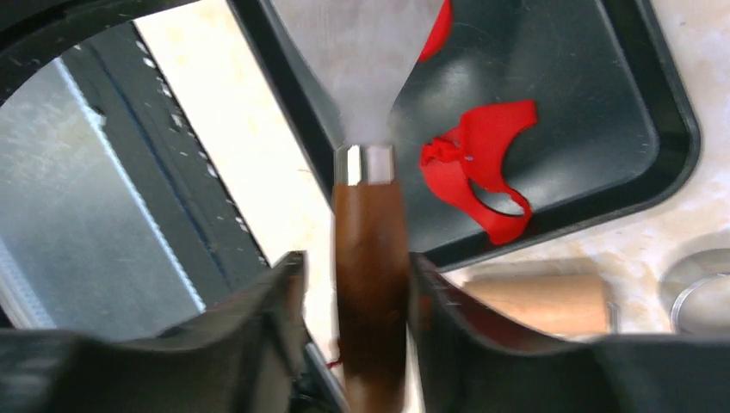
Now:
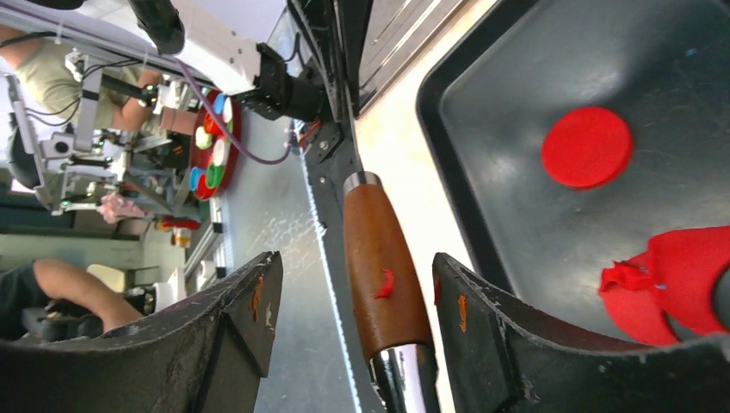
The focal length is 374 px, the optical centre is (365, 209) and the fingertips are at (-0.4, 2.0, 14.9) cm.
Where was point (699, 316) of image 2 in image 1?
[493, 179]
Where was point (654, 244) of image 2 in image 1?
[465, 121]
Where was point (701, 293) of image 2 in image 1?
[496, 161]
